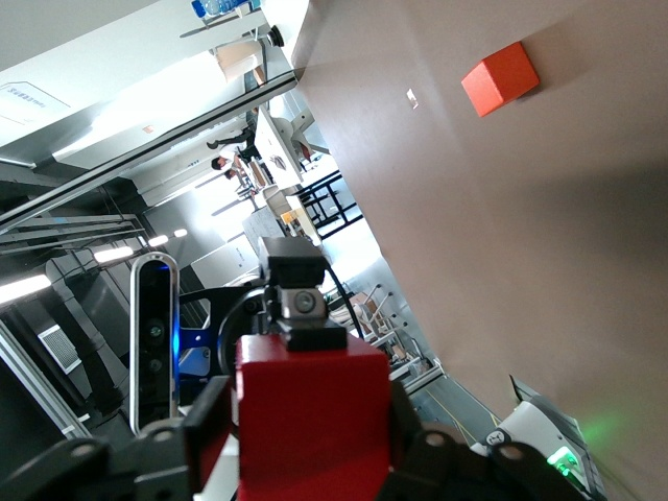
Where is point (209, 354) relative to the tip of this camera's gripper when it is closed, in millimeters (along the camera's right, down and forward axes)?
(-68, 3, 84)

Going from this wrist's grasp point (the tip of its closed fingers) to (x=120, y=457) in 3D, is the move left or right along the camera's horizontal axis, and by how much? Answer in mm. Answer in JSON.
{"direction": "left", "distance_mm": 48}

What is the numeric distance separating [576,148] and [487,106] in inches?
3.92

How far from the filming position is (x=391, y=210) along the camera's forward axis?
3.476ft

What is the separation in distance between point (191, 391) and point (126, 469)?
14.8 cm

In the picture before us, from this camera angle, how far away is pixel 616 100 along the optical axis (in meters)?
0.346

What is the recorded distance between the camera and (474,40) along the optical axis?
1.529 ft

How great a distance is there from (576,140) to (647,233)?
11.2 cm

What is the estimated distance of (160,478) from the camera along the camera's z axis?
3.60 inches

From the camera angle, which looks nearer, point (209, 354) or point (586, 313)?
point (209, 354)

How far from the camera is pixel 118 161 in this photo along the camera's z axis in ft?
3.879

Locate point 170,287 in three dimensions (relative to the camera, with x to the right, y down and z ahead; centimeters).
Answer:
(-9.6, 2.0, 23.2)

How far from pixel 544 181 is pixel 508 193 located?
0.079 metres

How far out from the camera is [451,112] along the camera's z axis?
1.920ft

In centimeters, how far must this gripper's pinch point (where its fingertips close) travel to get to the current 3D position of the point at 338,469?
3.6

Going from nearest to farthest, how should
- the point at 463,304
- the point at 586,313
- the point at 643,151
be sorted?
the point at 643,151, the point at 586,313, the point at 463,304

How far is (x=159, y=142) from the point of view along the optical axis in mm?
1203

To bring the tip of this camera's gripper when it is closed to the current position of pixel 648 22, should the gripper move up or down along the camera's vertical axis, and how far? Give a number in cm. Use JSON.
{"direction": "up", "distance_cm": 22.9}

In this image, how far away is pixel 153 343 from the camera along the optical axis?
0.746ft

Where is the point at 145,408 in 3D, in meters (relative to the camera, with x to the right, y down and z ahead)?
(-0.106, 0.086, 0.221)

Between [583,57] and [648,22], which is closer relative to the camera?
[648,22]

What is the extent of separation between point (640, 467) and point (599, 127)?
541 millimetres

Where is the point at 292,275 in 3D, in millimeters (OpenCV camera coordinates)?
(-18, 9, 164)

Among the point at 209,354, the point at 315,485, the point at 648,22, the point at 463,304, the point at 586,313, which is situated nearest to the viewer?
the point at 315,485

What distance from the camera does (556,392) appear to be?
0.727 meters

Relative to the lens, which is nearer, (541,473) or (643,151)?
(541,473)

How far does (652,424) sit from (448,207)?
1.423ft
